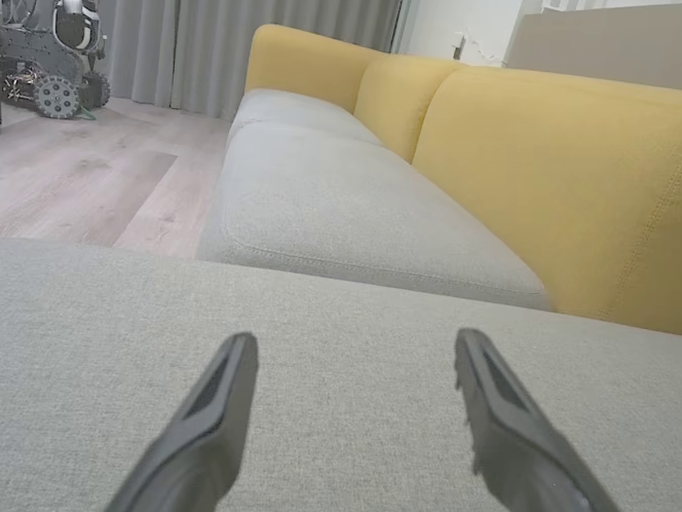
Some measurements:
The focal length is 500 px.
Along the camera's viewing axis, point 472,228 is 0.97 metres out.
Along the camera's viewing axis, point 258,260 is 0.69 metres out.
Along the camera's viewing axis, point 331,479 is 0.27 metres out.
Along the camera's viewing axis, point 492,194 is 1.16 metres out.
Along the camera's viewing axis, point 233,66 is 3.57 metres out.
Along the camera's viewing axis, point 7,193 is 1.52 metres out.
